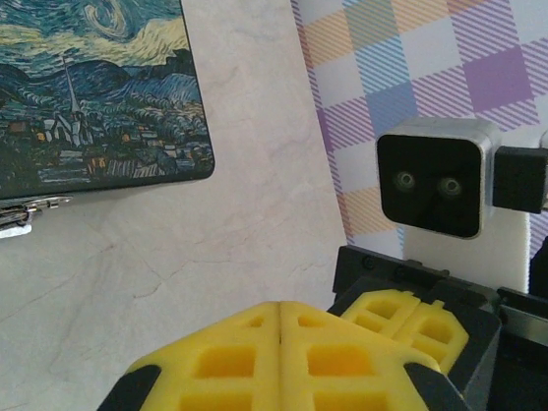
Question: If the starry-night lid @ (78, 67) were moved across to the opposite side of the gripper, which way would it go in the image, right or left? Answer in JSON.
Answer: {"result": "right"}

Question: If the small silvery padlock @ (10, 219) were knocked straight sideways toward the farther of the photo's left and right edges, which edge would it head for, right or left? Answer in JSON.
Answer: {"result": "right"}

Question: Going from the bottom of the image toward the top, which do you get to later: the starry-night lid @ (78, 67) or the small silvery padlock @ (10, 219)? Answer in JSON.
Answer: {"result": "the starry-night lid"}

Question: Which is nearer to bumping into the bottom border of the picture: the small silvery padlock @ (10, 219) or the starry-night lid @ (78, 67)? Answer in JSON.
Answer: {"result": "the small silvery padlock"}

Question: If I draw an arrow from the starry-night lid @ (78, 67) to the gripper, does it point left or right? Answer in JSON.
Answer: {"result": "right"}

